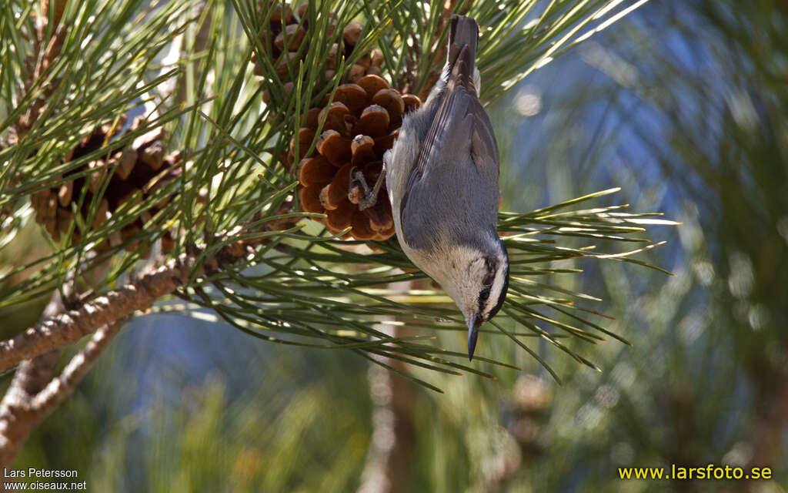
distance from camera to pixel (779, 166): 53.7 centimeters
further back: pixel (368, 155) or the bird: the bird
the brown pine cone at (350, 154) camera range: 36.7 centimeters
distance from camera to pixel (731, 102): 55.6 centimeters
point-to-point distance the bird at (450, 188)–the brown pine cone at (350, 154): 8.1 centimeters
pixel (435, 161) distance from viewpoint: 44.2 centimeters
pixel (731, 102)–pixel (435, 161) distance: 19.1 centimeters
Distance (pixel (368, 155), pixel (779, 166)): 25.6 centimeters
